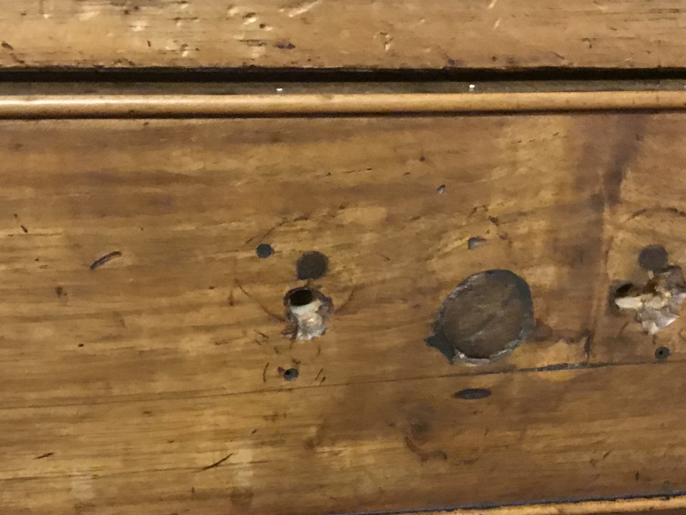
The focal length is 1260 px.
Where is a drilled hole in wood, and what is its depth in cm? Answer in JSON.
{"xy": [484, 318], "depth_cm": 27.7}
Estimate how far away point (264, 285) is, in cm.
26.6
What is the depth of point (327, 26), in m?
0.250
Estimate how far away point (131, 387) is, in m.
0.269
